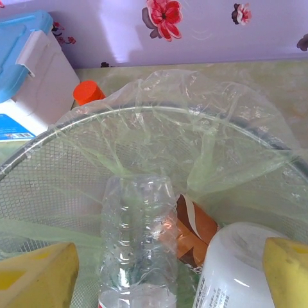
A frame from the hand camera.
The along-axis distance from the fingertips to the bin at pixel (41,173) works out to 4 in.
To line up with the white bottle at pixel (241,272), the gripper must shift right.
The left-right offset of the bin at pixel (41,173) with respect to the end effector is 4 in left.
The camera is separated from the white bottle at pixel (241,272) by 6 in.
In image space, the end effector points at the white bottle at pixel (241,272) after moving down.
